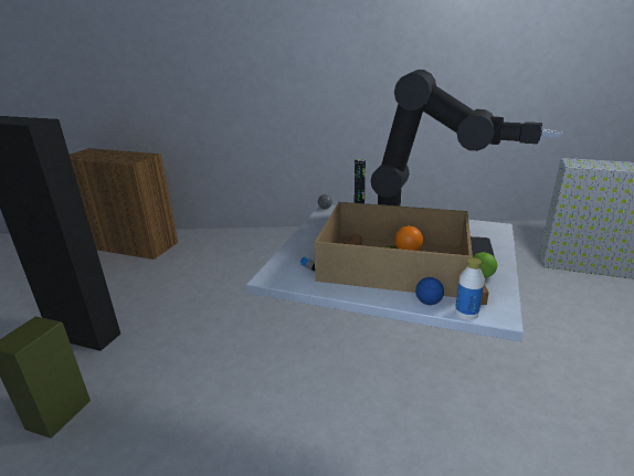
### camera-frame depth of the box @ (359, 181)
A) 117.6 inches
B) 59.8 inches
B)

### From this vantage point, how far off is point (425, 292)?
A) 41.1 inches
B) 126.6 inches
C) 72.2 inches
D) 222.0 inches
A)

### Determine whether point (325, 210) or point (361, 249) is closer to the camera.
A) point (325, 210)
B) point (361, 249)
B)

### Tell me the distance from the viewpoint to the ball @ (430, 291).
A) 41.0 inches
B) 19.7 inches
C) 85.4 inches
A)

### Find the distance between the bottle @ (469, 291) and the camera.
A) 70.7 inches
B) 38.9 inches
B)

